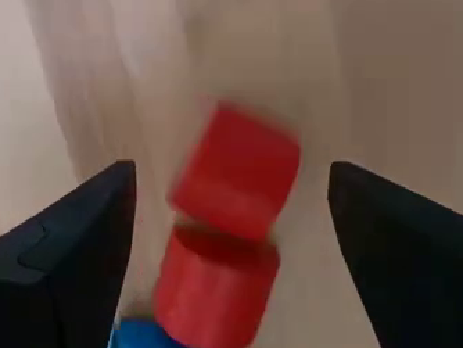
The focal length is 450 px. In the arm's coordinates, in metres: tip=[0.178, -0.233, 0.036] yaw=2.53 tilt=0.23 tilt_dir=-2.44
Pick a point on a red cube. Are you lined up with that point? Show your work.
Red cube: at (236, 169)
Spot straight below the gripper: (219, 163)
Offset right in the picture ≈ 0.005 m
Offset up in the picture ≈ -0.002 m
Picture right, in the arm's axes = (cos(yaw), sin(yaw)) = (cos(2.53), sin(2.53)) = (-0.819, 0.574)
Picture up, in the arm's axes = (-sin(yaw), cos(yaw)) = (-0.574, -0.819)
Move = offset right * picture right + offset up * picture up = 0.005 * (-0.819, 0.574) + (-0.002) * (-0.574, -0.819) = (-0.003, 0.005) m
Target = tip + move = (0.178, -0.233) + (-0.003, 0.005) = (0.175, -0.228) m
Length of the move = sqrt((-0.003)^2 + 0.005^2) = 0.006 m
Lined up (within 0.02 m)? 0.006 < 0.02, so yes
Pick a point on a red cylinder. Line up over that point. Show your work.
Red cylinder: at (215, 287)
Spot straight below the gripper: (219, 163)
Offset right in the picture ≈ -0.002 m
Offset up in the picture ≈ -0.038 m
Picture right, in the arm's axes = (cos(yaw), sin(yaw)) = (cos(2.53), sin(2.53)) = (-0.819, 0.574)
Picture up, in the arm's axes = (-sin(yaw), cos(yaw)) = (-0.574, -0.819)
Move = offset right * picture right + offset up * picture up = -0.002 * (-0.819, 0.574) + (-0.038) * (-0.574, -0.819) = (0.023, 0.030) m
Target = tip + move = (0.178, -0.233) + (0.023, 0.030) = (0.201, -0.203) m
Length of the move = sqrt(0.023^2 + 0.030^2) = 0.038 m
Lined up already (within 0.02 m)? 0.038 >= 0.02, so no
